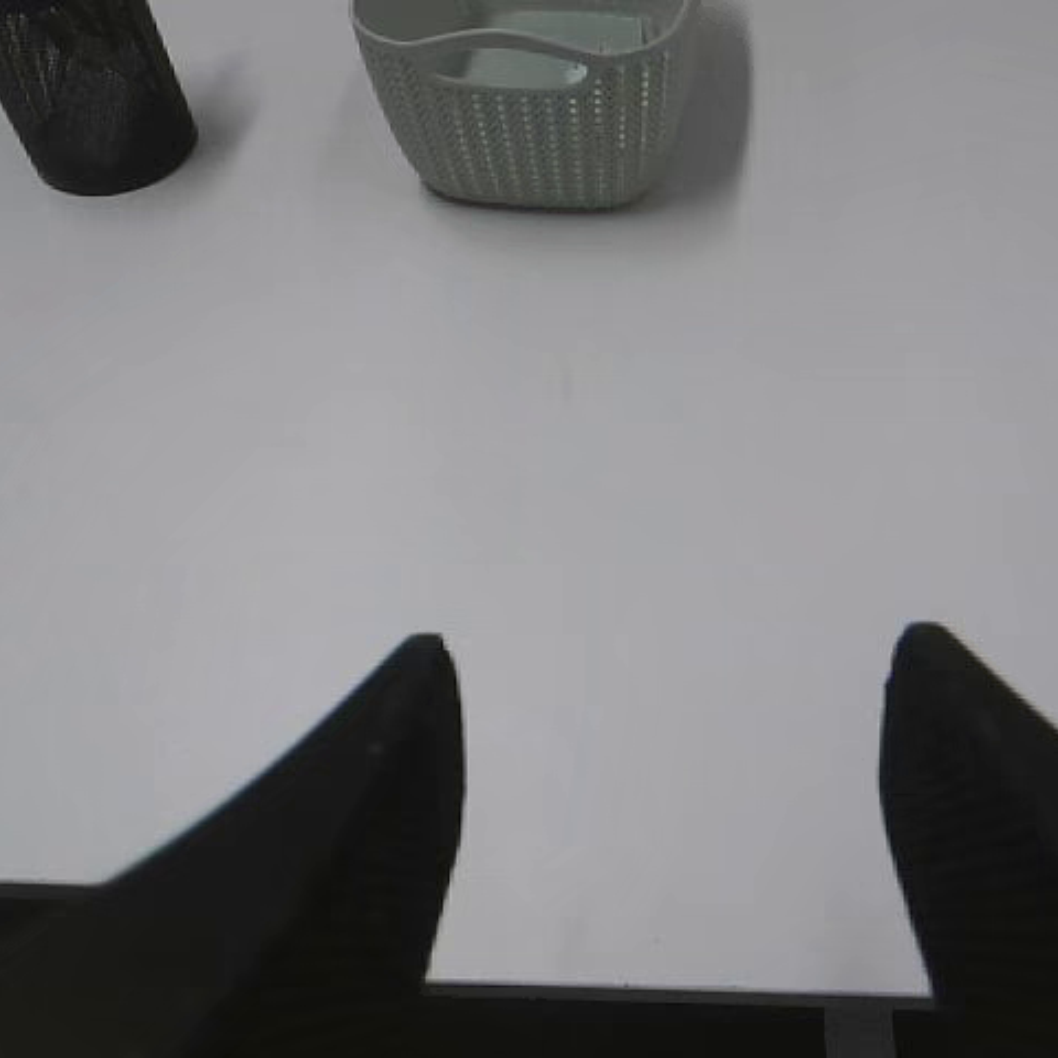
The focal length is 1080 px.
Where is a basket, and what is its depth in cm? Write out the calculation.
Position in the image: (532, 113)
Edges: (382, 105), (684, 105)
Apparent size = 684 - 382 = 302 px
Real size ≈ 13.4 cm
Distance from the camera = focal length · real size / apparent size = 1080 · 13.4 / 302 = 47.9 cm
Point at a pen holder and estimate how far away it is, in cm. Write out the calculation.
Position in the image: (78, 91)
Edges: (7, 116), (166, 51)
Apparent size = √((166 - 7)² + (116 - 51)²) = 172 px
Real size ≈ 7.6 cm
Distance from the camera = focal length · real size / apparent size = 1080 · 7.6 / 172 = 47.7 cm
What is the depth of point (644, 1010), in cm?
31.5
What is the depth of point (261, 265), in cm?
49.1
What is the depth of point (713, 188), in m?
0.527
